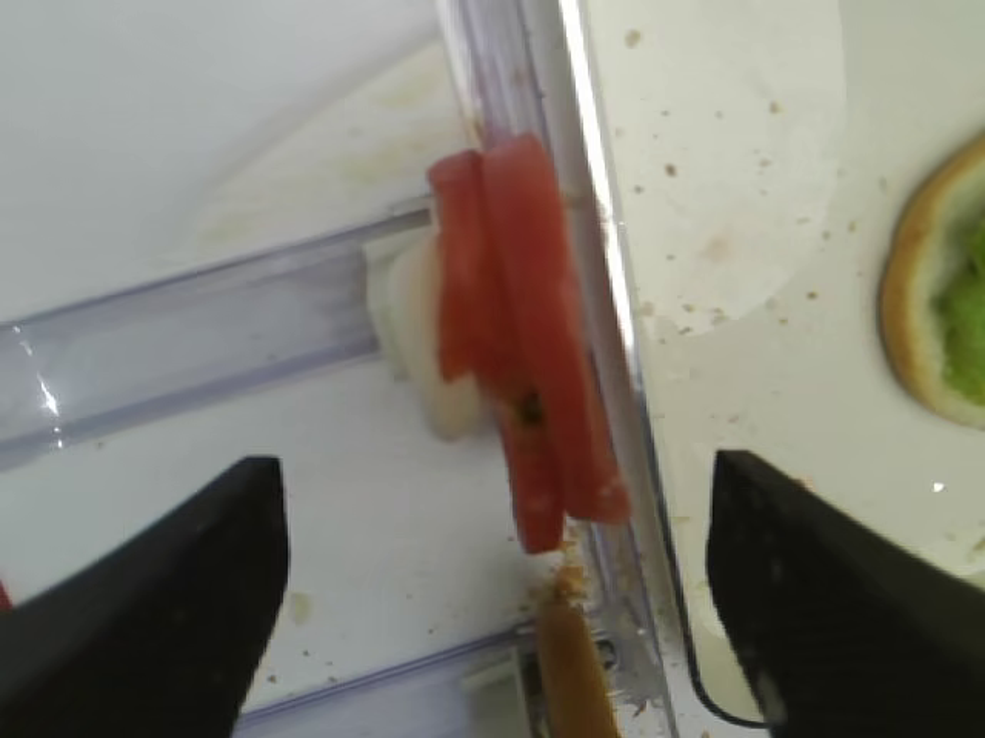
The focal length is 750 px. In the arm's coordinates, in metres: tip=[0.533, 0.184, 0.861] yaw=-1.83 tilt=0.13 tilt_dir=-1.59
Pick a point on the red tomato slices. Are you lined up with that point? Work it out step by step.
Red tomato slices: at (524, 400)
Going straight down, the gripper lands at: (478, 423)
Gap right in the picture: about 0.009 m
Gap up in the picture: about 0.004 m
Picture right, in the arm's axes = (cos(yaw), sin(yaw)) = (cos(-1.83), sin(-1.83)) = (-0.256, -0.967)
Picture up, in the arm's axes = (-sin(yaw), cos(yaw)) = (0.967, -0.256)
Move = gap right * picture right + gap up * picture up = 0.009 * (-0.256, -0.967) + 0.004 * (0.967, -0.256) = (0.002, -0.010) m
Goal = tip + move = (0.533, 0.184) + (0.002, -0.010) = (0.535, 0.174) m
Length of the move = sqrt(0.002^2 + (-0.010)^2) = 0.010 m
Lined up (within 0.02 m)? 0.010 < 0.02, so yes
